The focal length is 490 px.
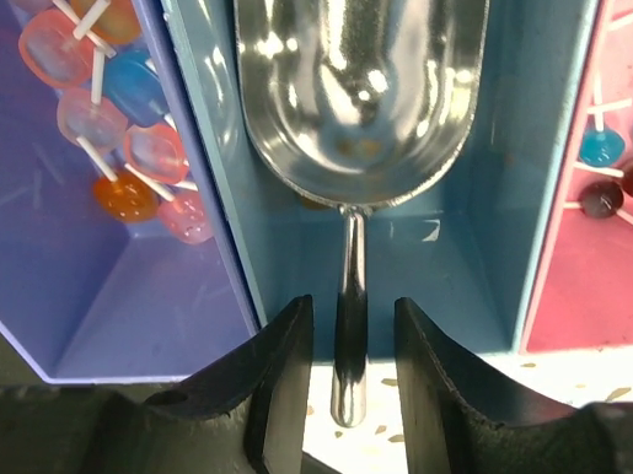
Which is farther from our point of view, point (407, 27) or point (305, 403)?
point (305, 403)

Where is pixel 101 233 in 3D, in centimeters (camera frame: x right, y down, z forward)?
(-8.0, -0.1, 18.7)

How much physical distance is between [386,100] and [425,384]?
0.202ft

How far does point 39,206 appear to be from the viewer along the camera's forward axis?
158 mm

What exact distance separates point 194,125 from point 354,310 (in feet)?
0.208

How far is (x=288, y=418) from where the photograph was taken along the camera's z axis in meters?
0.097

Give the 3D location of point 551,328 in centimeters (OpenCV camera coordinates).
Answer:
(7.2, 2.8, 14.2)

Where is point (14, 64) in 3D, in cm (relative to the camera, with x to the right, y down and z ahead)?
(-8.8, -5.1, 14.9)

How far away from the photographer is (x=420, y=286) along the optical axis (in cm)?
16.1

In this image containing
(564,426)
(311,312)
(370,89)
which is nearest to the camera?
(564,426)

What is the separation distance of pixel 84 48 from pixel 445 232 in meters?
0.132

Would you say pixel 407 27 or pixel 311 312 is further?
pixel 311 312

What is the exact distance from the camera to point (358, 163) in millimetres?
114

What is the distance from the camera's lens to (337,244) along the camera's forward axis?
0.583 ft

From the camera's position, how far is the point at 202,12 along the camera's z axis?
0.302ft

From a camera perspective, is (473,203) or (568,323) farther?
(473,203)

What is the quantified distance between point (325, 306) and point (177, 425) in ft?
0.374

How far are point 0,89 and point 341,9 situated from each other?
0.105 meters

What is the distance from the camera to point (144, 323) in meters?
0.169

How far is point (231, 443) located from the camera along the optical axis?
2.16 inches

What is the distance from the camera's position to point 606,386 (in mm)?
273

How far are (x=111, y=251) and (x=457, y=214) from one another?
0.134m

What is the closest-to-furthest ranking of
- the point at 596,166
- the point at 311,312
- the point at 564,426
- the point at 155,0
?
the point at 564,426 → the point at 155,0 → the point at 311,312 → the point at 596,166
